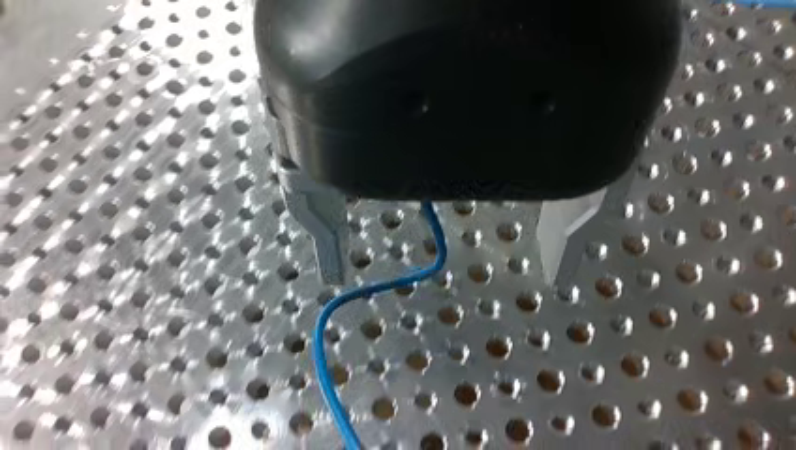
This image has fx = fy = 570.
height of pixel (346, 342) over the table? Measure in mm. 0mm
